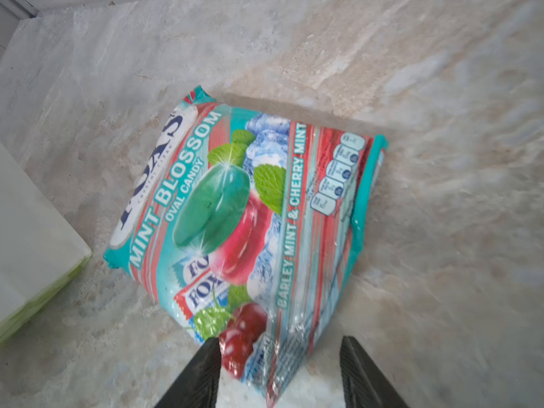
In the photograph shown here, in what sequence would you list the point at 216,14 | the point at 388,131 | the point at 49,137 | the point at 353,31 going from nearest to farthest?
the point at 388,131 → the point at 353,31 → the point at 216,14 → the point at 49,137

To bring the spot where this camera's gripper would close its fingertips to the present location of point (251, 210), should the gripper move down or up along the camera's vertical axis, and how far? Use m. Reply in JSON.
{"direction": "up", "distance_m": 0.052}

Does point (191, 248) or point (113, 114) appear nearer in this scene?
point (191, 248)

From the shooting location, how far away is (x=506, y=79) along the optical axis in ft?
0.39

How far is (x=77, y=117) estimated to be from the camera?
280 millimetres

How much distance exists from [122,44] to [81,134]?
10.9 cm

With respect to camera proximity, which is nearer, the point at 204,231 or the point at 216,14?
the point at 204,231

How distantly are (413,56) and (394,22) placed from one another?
30 mm

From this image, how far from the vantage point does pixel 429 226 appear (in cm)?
11.1

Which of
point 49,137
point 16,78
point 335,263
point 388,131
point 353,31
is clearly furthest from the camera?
point 16,78

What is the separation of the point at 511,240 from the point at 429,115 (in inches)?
2.77

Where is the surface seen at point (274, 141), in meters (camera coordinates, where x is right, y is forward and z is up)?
(0.002, 0.133, 0.033)

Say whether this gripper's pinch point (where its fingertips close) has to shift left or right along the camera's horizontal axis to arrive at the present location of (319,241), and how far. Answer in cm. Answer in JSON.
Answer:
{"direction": "right", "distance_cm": 2.2}

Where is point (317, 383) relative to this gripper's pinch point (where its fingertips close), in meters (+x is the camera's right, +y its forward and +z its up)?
(0.022, 0.020, -0.030)

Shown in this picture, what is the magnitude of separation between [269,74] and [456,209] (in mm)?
151

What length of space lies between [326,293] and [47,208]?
232 mm

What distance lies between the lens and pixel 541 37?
11.8cm

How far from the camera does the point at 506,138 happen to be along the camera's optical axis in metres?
0.11

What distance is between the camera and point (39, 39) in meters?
0.39

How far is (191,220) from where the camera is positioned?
0.425 feet

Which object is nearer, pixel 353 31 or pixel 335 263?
pixel 335 263

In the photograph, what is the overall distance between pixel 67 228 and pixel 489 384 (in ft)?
0.95

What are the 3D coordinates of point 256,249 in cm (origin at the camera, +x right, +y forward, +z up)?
(-0.8, 12.1, -2.3)

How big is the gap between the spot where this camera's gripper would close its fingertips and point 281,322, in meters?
0.02

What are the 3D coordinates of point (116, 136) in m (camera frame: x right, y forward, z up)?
(-0.155, 0.239, 0.062)

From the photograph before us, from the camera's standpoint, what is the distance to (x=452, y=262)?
0.10 meters

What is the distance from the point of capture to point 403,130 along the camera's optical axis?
0.13 m
